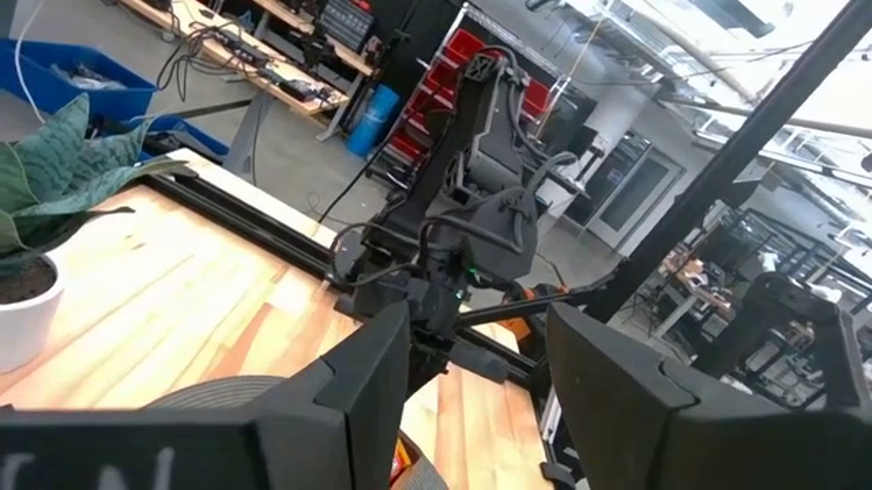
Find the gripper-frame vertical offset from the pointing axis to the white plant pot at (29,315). Go 10.6 cm down.
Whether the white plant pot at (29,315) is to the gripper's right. No.
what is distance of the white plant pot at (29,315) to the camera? It's 33.4 cm away.
